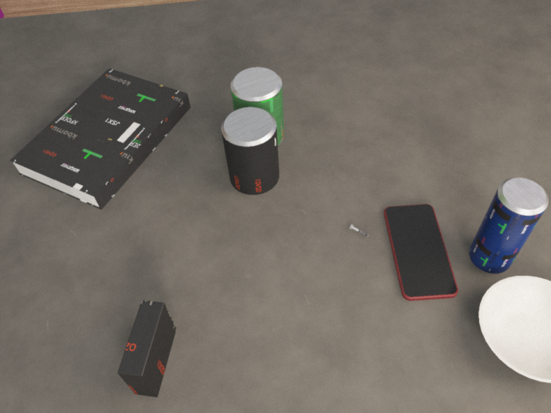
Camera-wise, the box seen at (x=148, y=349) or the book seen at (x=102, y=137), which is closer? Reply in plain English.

The nearer one is the box.

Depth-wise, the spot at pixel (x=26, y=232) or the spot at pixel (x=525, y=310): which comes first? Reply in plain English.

The spot at pixel (x=525, y=310), it seems.

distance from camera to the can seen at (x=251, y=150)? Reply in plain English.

Depth: 26.4 inches.

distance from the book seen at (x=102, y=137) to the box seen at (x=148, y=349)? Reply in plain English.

Best guess: 15.2 inches.

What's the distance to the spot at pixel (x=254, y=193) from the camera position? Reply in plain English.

It's 29.2 inches away.

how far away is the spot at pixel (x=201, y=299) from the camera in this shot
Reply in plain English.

About 25.7 inches.

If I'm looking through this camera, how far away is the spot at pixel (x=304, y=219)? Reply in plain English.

Somewhere near 28.4 inches.

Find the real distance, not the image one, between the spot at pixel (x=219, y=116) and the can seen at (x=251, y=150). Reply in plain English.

Roughly 8.2 inches in a straight line.

